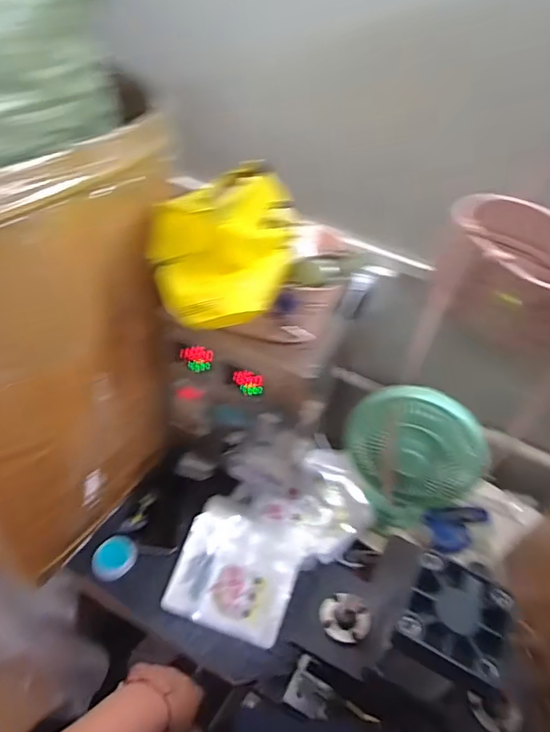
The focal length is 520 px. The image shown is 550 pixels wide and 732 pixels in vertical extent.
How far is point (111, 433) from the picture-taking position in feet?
2.597

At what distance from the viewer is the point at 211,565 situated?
0.863 metres

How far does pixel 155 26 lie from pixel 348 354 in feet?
5.447

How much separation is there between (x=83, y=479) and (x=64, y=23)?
0.580 m

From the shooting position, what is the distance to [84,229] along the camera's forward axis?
638mm

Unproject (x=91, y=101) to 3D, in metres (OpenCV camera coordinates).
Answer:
(-0.219, -0.317, 0.619)

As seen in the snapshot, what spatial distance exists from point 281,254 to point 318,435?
1.897 ft

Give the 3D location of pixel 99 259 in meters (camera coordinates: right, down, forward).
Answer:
(-0.226, -0.137, 0.665)

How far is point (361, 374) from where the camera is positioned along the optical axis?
1061mm

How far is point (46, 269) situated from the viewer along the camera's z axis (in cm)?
62.0

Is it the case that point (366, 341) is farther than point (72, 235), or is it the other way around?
point (366, 341)

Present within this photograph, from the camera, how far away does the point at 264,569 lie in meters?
0.856

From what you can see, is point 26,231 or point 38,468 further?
point 38,468

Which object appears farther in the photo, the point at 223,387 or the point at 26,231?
the point at 223,387

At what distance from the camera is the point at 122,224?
0.671m

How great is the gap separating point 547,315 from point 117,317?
593mm

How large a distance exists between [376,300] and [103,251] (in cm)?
57.1

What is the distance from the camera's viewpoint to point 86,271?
25.89 inches

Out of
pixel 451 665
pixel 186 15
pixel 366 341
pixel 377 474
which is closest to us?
pixel 451 665

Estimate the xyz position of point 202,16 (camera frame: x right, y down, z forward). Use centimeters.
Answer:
(-26.4, -127.5, 188.7)

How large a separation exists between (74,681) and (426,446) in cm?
75.9

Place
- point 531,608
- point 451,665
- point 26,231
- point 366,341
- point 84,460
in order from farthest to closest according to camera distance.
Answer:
point 366,341, point 84,460, point 531,608, point 26,231, point 451,665

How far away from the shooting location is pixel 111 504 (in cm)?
86.3
